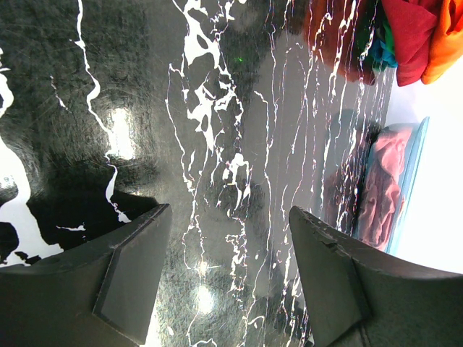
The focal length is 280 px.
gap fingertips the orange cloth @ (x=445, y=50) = 17.1 in.
